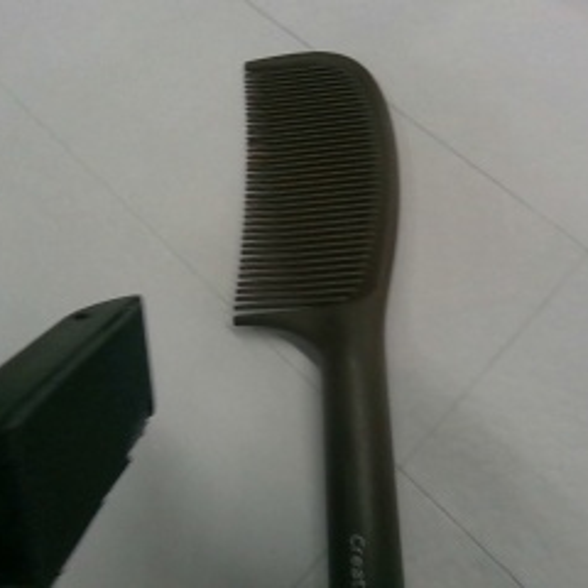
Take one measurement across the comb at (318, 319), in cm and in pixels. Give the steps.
Real span: about 4.6 cm
Opposite edges: (233, 321), (383, 319)
Span in the image = sqrt((383 - 233)^2 + (321 - 319)^2) = 150 px
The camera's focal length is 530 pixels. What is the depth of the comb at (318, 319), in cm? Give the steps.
Distance = focal length * real span / span in the image = 530 * 4.6 / 150 = 16.3 cm
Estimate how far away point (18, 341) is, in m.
0.168
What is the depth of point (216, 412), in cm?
15.9
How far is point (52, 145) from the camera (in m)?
0.193
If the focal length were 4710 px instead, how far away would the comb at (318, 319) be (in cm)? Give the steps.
Distance = focal length * real span / span in the image = 4710 * 4.6 / 150 = 144.4 cm
